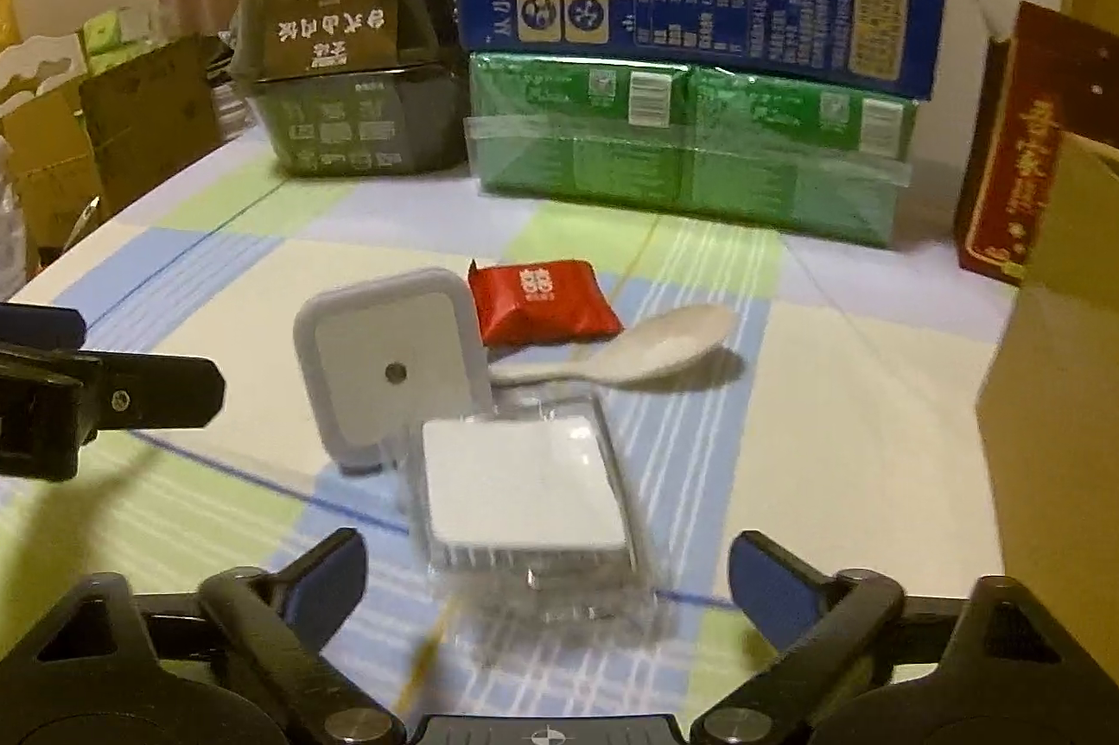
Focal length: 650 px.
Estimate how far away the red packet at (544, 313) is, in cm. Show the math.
Real size ≈ 3.8 cm
Edges: (543, 262), (546, 344)
Size in pixels = √((546 − 543)² + (344 − 262)²) = 82 px
Distance from the camera = focal length × real size / size in pixels = 650 × 3.8 / 82 = 30.1 cm
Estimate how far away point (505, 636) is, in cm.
18.3
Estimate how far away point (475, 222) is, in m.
0.39
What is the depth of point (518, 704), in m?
0.17
